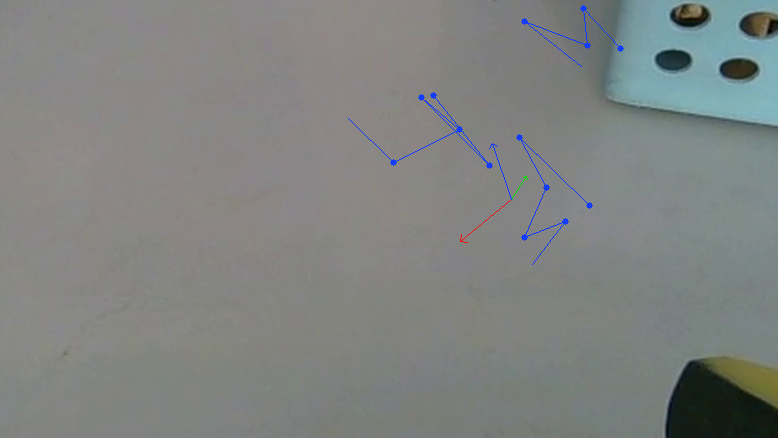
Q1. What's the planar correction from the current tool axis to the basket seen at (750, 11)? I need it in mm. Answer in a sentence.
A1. 96 mm to the right and 27 mm up should do it.

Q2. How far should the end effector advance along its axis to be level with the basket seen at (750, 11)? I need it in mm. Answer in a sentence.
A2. The basket seen at (750, 11) is 86 mm ahead.

